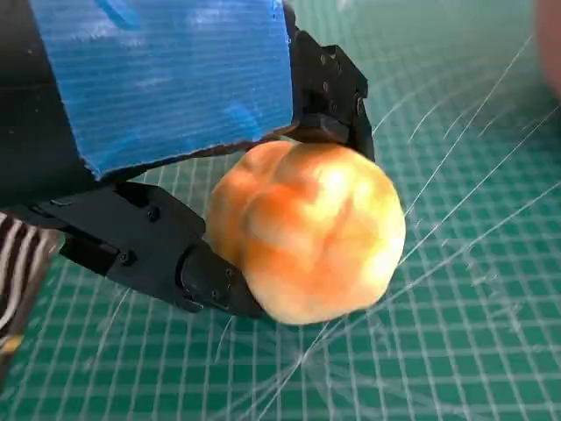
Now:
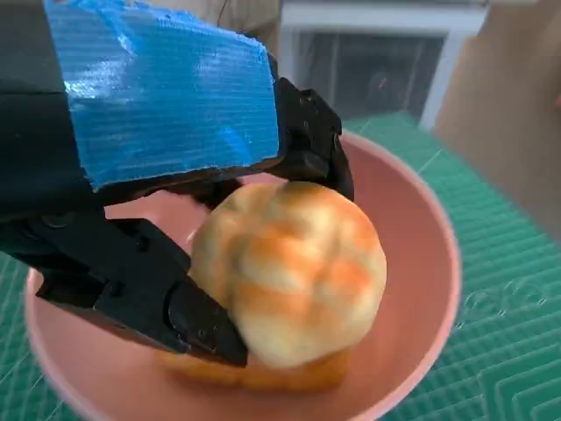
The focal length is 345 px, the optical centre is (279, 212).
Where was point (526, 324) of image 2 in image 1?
out of view
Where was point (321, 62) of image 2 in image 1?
out of view
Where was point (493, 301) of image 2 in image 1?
out of view
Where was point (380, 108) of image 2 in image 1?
out of view
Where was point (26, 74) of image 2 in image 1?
moved
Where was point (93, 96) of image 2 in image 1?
moved
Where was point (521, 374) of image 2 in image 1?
out of view
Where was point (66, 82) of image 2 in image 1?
moved
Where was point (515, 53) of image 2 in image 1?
out of view
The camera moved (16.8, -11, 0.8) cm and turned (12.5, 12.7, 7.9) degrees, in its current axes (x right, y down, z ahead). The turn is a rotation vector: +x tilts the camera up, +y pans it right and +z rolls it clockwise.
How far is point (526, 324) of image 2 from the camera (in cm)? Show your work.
In image 1: out of view, so can't triangulate
Depth by eye ≈ 22.8 cm
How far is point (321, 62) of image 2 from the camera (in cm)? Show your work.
In image 1: out of view, so can't triangulate
Depth by eye ≈ 114.6 cm
